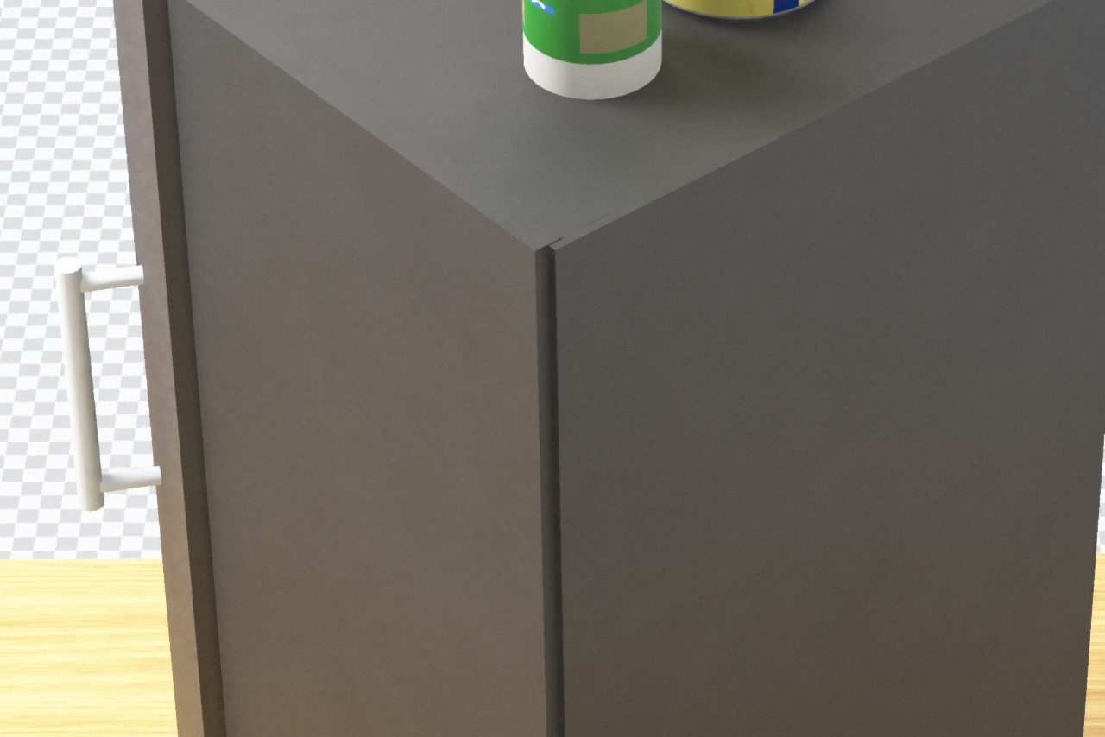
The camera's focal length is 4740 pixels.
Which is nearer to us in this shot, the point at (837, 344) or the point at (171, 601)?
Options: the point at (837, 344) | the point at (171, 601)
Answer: the point at (837, 344)
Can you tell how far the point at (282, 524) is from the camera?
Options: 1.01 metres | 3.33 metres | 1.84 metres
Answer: 1.84 metres
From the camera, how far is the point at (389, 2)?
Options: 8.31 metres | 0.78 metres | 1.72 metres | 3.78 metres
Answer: 1.72 metres
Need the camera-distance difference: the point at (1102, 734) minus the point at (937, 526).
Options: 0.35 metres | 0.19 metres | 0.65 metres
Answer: 0.35 metres
